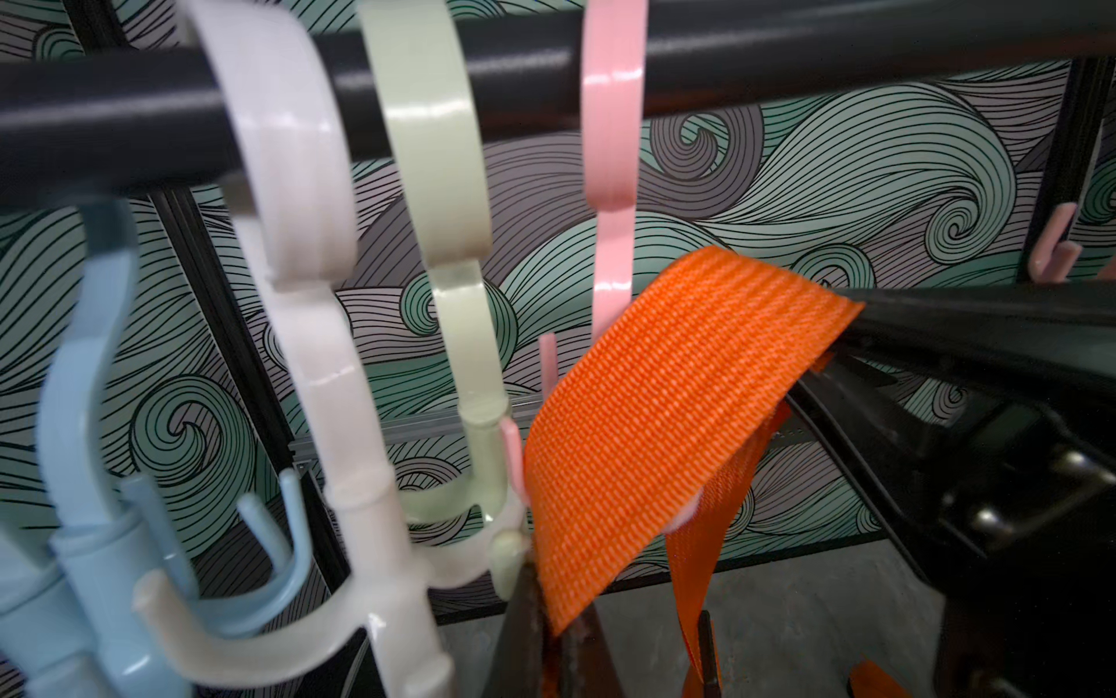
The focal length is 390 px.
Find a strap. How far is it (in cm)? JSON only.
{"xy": [672, 394], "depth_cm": 7.8}
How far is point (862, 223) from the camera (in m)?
0.596
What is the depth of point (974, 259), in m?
0.624
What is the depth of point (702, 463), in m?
0.074
